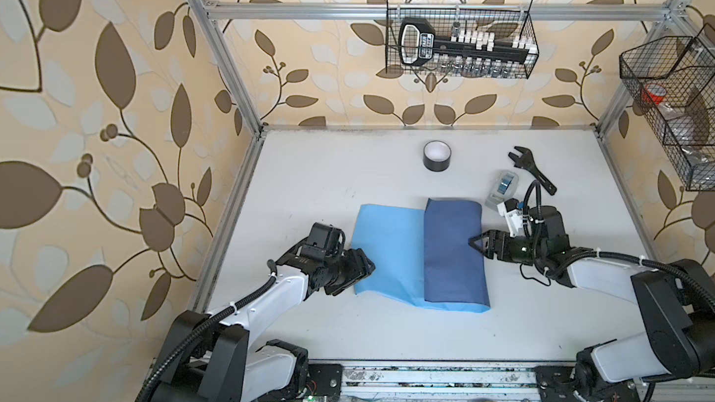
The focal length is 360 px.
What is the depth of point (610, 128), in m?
1.225
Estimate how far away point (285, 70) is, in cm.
109.2
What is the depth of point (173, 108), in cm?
84.6
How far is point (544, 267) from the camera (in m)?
0.699
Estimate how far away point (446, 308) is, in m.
0.861
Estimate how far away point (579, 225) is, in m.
0.994
